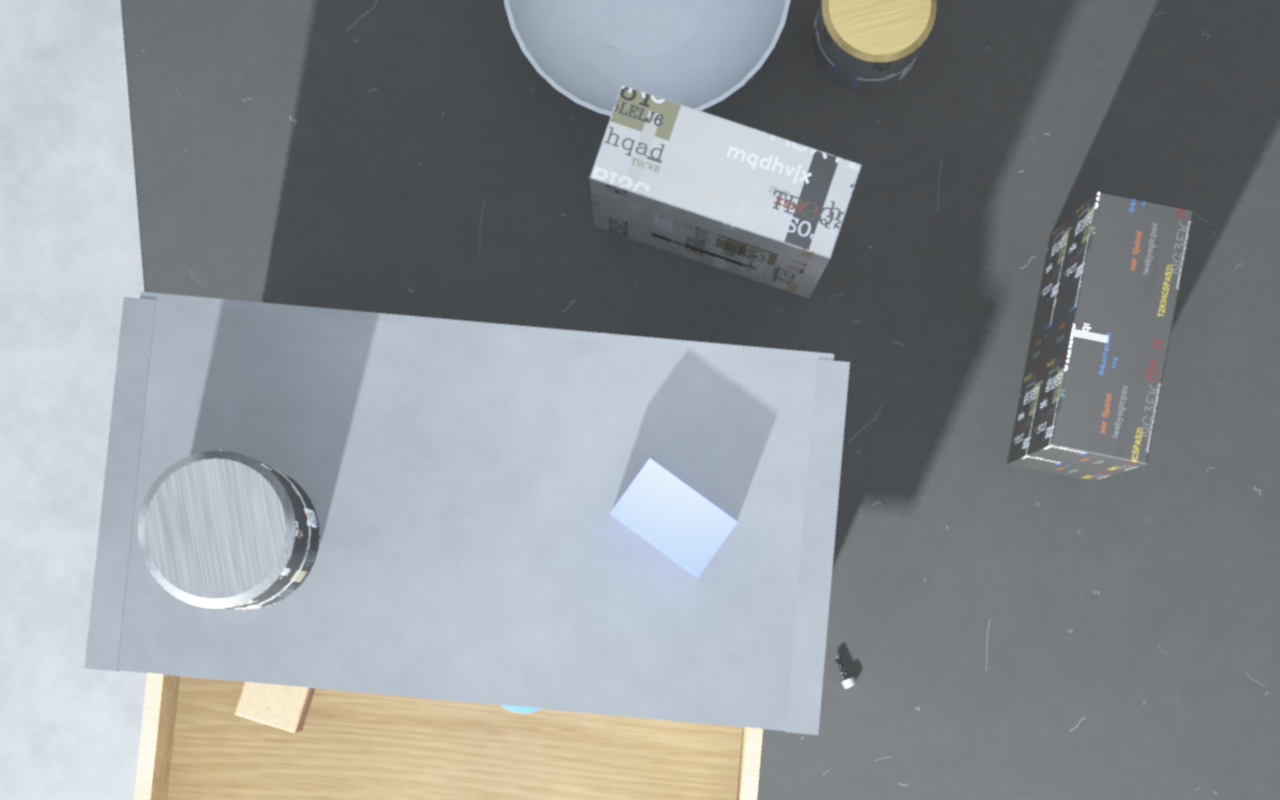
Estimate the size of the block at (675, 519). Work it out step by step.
Real size ~ 5.4 cm
Edges: (629, 486), (717, 549)
Size in the image = sqrt((717 - 629)**2 + (549 - 486)**2) = 108 px
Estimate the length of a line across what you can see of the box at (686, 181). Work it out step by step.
Real size ~ 15.3 cm
Edges: (598, 152), (838, 232)
Size in the image = sqrt((838 - 598)**2 + (232 - 152)**2) = 253 px
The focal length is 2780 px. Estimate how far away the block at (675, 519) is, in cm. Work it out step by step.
Distance = focal length * real size / size in the image = 2780 * 5.4 / 108 = 139.0 cm
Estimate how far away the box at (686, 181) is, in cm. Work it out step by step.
Distance = focal length * real size / size in the image = 2780 * 15.3 / 253 = 168.1 cm
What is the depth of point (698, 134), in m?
1.684
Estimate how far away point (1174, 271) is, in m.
1.685
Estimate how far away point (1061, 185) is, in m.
1.890
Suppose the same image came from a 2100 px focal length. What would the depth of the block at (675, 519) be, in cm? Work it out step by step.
Distance = focal length * real size / size in the image = 2100 * 5.4 / 108 = 105.0 cm
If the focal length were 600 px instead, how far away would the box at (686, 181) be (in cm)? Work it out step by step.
Distance = focal length * real size / size in the image = 600 * 15.3 / 253 = 36.3 cm
